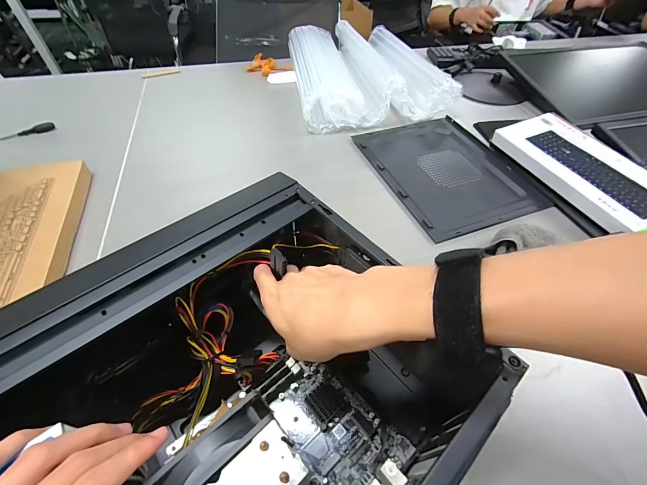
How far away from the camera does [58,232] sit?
0.460 meters

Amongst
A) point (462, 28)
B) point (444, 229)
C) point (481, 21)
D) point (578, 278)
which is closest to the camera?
point (578, 278)

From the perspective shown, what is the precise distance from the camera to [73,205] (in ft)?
1.667

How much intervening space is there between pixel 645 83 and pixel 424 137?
992 mm

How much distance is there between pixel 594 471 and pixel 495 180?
1.577 feet

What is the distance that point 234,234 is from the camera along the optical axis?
0.299 metres

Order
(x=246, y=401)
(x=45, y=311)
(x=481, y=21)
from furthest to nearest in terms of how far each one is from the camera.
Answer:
(x=481, y=21), (x=45, y=311), (x=246, y=401)

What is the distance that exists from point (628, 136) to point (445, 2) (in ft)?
3.586

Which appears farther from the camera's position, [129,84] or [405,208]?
[129,84]

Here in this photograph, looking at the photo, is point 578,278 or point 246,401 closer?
point 578,278

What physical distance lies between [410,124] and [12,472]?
79.9 centimetres

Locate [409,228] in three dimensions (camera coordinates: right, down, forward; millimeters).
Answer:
(152, -25, 534)

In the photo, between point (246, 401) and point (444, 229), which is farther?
point (444, 229)

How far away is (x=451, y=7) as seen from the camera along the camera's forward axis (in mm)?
1416

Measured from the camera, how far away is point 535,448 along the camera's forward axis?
1.062 ft

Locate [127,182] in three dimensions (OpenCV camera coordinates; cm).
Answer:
(-38.5, -11.7, 59.3)

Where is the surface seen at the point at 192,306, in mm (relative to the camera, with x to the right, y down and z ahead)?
(-139, 68, 321)

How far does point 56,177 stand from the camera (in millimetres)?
534

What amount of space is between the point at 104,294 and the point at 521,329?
0.289 metres

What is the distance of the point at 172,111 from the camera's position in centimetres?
79.8

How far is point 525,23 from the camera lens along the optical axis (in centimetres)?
135.9

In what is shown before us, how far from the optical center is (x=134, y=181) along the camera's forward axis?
606 mm

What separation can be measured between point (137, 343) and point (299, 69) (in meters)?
0.744
